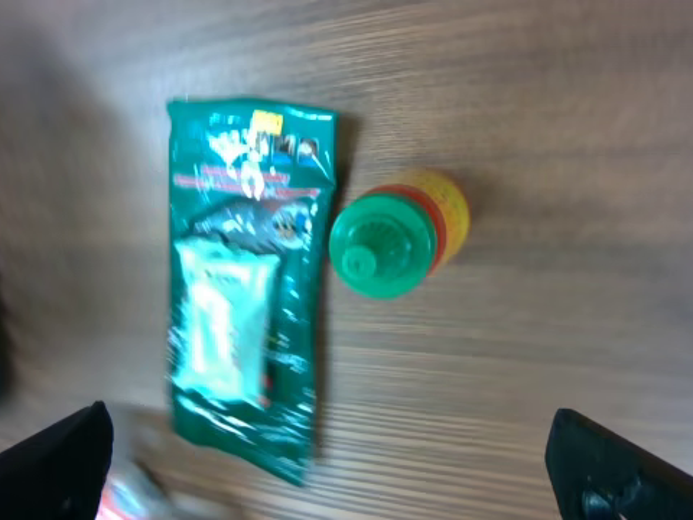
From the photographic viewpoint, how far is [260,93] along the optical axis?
34.3 centimetres

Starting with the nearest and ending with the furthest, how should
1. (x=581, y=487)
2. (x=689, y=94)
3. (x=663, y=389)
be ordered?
1. (x=581, y=487)
2. (x=689, y=94)
3. (x=663, y=389)

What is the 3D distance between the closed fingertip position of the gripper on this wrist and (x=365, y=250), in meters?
0.086

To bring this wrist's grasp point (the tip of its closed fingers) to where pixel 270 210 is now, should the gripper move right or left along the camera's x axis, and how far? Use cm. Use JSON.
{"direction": "left", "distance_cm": 5.1}

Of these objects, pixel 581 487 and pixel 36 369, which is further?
pixel 36 369

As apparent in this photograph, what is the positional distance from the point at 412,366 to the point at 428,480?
9.2cm

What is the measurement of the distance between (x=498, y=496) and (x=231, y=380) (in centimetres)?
21.3

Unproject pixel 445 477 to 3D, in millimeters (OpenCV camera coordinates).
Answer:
(74, 164, 355)

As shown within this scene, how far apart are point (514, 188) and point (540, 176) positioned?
17 mm

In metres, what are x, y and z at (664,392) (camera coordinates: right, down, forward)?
(0.202, 0.084, 0.303)

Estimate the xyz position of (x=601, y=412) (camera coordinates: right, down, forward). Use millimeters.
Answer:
(169, 101, 316)

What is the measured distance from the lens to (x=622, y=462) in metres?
0.073

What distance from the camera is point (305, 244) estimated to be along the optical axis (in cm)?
33.8

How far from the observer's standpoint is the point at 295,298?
0.348m

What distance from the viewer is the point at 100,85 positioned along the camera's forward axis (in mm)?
381

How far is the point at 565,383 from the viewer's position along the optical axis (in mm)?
319

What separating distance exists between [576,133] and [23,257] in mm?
480

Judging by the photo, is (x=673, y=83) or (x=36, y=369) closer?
(x=673, y=83)

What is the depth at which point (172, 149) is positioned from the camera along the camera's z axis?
352mm

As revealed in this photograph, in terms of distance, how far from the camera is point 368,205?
0.589ft

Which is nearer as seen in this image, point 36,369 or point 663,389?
point 663,389

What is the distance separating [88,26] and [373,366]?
0.359 meters

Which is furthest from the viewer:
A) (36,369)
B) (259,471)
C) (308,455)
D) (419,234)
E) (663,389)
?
(36,369)

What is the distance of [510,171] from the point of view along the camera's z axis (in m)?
0.306

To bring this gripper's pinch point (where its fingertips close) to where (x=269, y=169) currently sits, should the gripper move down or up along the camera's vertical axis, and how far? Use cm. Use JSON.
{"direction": "up", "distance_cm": 9.8}

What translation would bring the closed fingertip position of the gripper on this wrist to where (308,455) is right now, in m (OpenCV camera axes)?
(-0.026, 0.118, 0.268)

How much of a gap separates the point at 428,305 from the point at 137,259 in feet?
0.818
